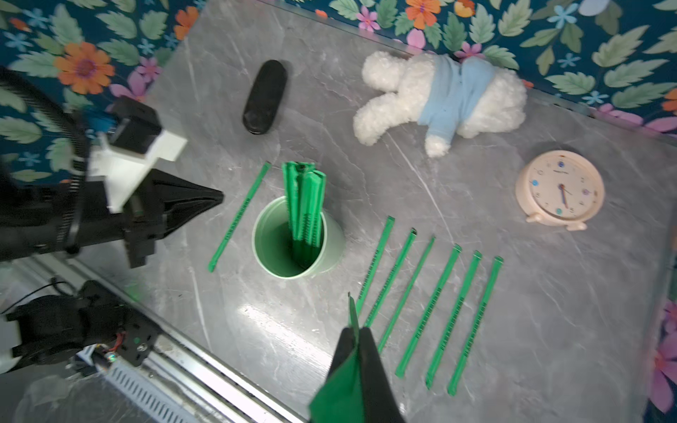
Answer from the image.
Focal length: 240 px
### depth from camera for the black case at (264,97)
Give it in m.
approx. 0.511 meters

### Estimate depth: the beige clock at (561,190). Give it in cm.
approx. 41.3 centimeters

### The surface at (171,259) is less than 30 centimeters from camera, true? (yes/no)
no

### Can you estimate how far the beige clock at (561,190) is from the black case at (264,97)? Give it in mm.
approx. 591 millimeters

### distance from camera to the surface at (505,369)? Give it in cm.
approx. 39.3 centimeters

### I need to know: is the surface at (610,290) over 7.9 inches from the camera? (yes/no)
yes

